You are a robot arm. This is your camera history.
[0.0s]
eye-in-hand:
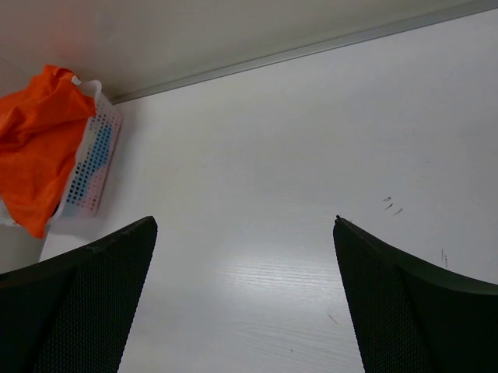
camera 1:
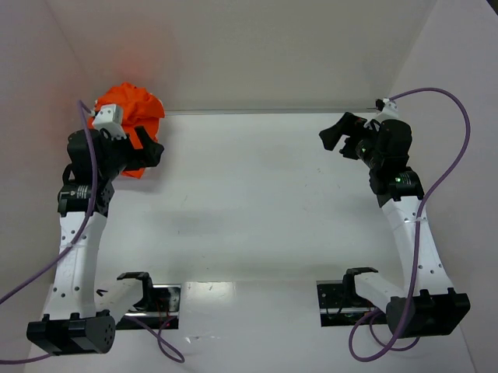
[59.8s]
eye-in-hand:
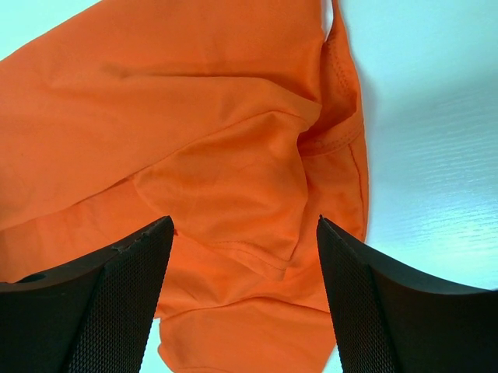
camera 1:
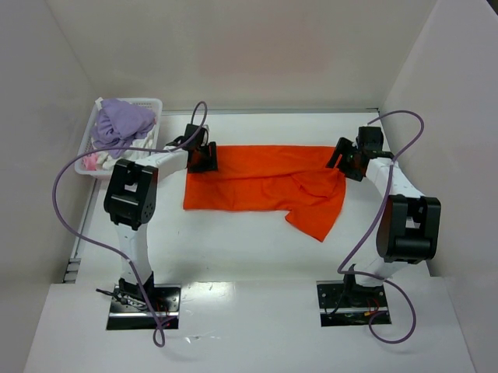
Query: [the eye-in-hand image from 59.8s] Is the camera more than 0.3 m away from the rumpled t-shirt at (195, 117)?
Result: No
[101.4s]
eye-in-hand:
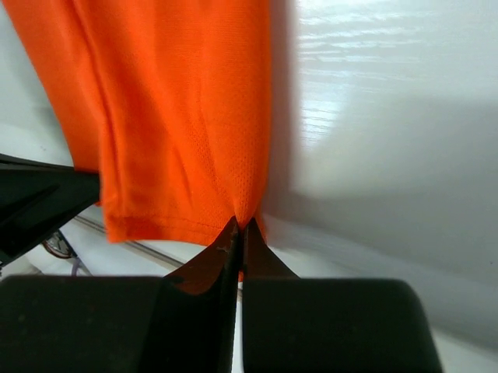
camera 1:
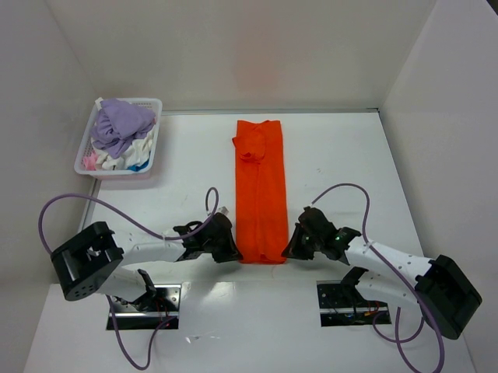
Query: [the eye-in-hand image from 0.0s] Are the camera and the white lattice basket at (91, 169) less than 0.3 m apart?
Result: No
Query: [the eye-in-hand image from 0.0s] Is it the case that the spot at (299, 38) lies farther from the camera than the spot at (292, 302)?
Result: Yes
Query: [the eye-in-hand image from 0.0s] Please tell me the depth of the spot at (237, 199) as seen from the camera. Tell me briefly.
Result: Maybe 0.536 m.
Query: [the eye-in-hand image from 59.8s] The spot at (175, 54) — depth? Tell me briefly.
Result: The depth is 0.224 m.
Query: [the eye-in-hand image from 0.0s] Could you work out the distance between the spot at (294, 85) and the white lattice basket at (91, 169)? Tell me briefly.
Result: Straight line: 0.480 m.
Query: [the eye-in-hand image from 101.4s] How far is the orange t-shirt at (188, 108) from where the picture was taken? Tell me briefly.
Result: The camera is 0.131 m from the orange t-shirt at (188, 108).
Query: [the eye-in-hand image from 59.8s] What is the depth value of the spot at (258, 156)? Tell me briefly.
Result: Maybe 0.220 m.
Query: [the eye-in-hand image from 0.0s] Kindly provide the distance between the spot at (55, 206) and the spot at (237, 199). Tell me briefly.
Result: Close to 0.372 m.
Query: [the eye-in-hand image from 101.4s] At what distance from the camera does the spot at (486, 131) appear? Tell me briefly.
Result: The spot at (486, 131) sits about 0.086 m away.
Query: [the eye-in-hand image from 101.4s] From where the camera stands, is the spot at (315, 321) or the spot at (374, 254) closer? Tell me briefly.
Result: The spot at (315, 321), by the look of it.
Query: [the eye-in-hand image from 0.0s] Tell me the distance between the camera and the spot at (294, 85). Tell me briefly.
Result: I'd estimate 0.561 m.
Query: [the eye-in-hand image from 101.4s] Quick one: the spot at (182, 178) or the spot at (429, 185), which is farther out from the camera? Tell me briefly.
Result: It's the spot at (182, 178).
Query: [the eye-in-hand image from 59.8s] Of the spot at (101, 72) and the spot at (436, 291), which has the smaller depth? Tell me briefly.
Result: The spot at (436, 291), by the look of it.
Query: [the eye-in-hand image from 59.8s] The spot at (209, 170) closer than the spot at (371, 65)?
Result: No
